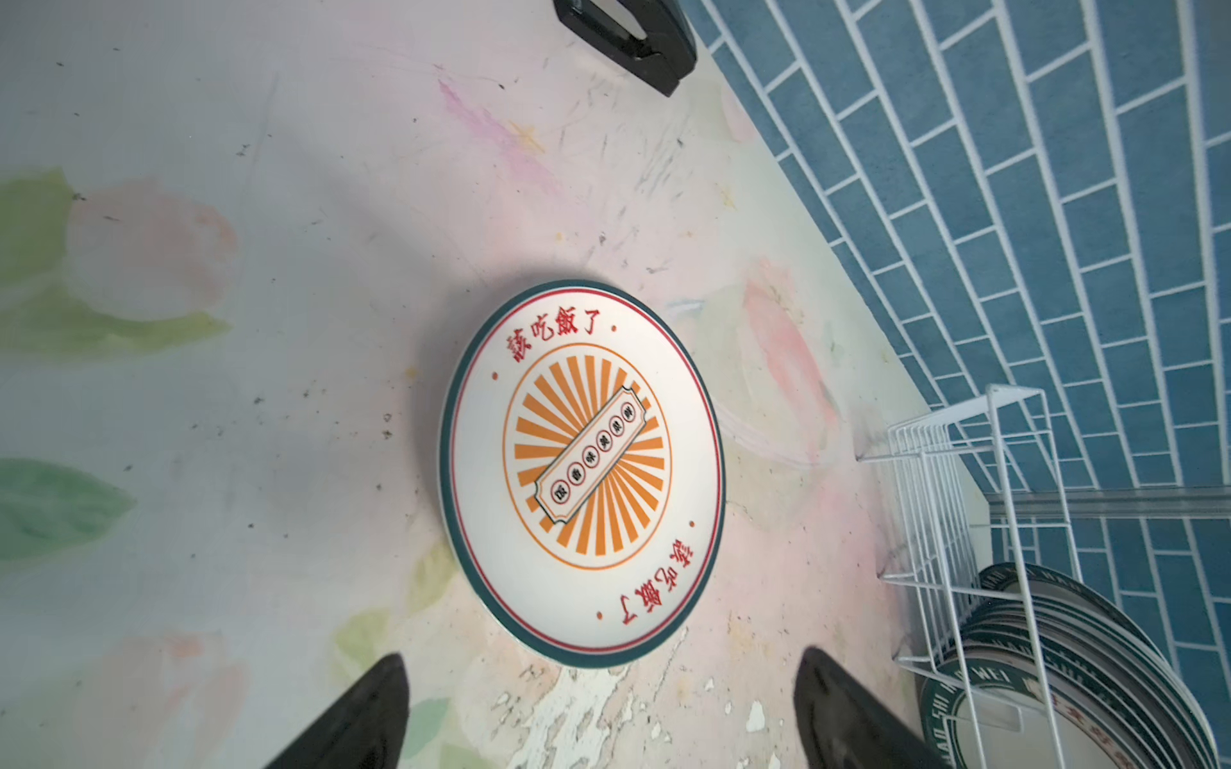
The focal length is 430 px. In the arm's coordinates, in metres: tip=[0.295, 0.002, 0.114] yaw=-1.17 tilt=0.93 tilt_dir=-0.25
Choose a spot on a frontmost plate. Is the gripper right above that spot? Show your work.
Frontmost plate: at (583, 484)
Where the gripper would land: (427, 606)
Gap right in the image ≈ 0.077 m
Gap up in the image ≈ 0.048 m
Image right, in the arm's axes = (cos(yaw), sin(yaw)) = (cos(-1.17), sin(-1.17)) = (0.390, -0.921)
Image up, in the arm's axes = (-sin(yaw), cos(yaw)) = (0.921, 0.390)
Move = gap right × image right + gap up × image up = 0.077 × (0.390, -0.921) + 0.048 × (0.921, 0.390) = (0.074, -0.052) m
Target = tip + move = (0.295, 0.002) + (0.074, -0.052) = (0.369, -0.050) m
Length of the move = √(0.074² + (-0.052)²) = 0.090 m
Lined up (within 0.02 m)? 0.090 ≥ 0.02, so no
